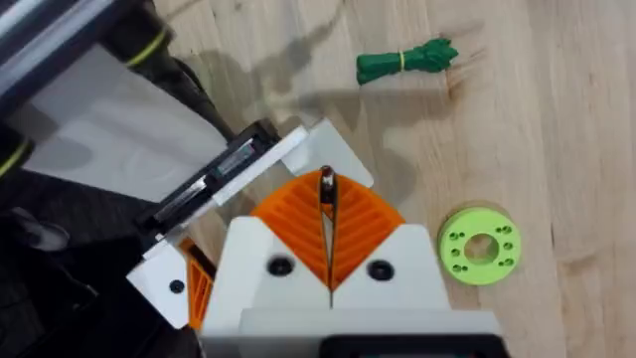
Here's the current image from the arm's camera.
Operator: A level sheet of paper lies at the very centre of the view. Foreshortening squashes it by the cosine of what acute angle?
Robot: About 13°
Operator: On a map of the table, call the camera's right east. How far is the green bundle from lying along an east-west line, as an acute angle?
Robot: About 9°
